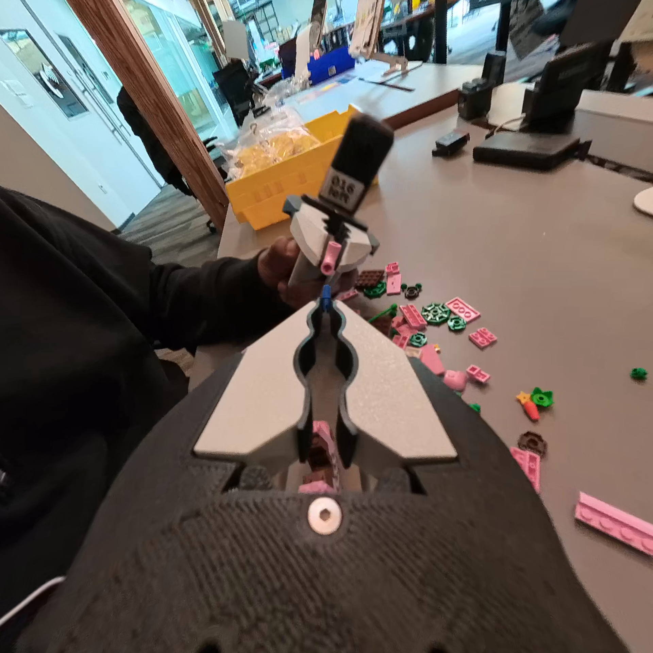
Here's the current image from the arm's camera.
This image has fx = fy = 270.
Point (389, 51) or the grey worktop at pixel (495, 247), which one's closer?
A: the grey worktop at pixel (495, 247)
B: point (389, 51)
A
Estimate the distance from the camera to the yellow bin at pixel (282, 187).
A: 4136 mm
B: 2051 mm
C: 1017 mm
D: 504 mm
D
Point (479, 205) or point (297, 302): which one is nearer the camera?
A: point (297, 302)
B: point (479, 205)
A
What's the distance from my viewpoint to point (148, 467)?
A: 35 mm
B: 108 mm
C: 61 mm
C
